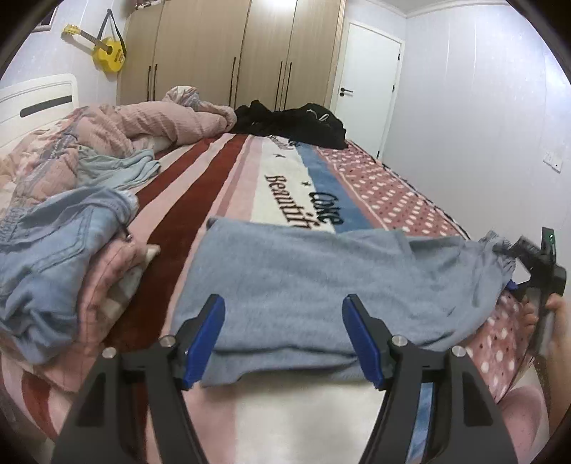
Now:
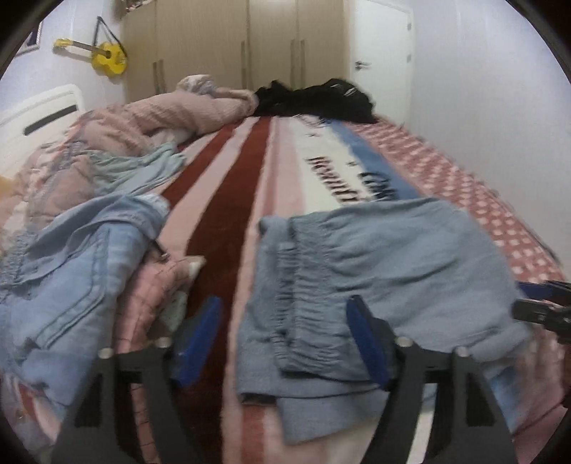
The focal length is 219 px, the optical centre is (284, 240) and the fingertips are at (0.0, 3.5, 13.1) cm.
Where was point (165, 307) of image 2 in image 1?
[124, 276]
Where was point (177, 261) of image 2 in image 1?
[138, 242]
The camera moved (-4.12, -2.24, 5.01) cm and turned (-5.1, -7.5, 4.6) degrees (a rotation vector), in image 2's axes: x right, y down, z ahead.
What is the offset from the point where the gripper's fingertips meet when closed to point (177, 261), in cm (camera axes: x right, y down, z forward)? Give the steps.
Same point in image 1: (138, 242)
Lens distortion: noticeable, but triangulation still works here
Corrected for the turn = (138, 242) rotated by (5.1, 7.5, -4.6) degrees = (176, 233)
Parallax in y = 233 - 261 = -28 px
Pixels from centre = 233 - 240 = -7 px
Depth = (focal length × move down - pixels from centre × move ahead) / parallax = (219 × (-2.24) - (-7) × 5.01) / (-28) = (-490.56 - (-35.07)) / (-28) = -455.49 / (-28) = 16.3 cm
Right of the camera ≈ -8.6 cm
Down from the camera ≈ 1.7 cm
Offset = (right, down, depth) - fingertips = (-8.6, 1.7, 16.3) - (0.0, 3.5, 13.1) = (-8.6, -1.8, 3.2) cm
Between the fingers? no
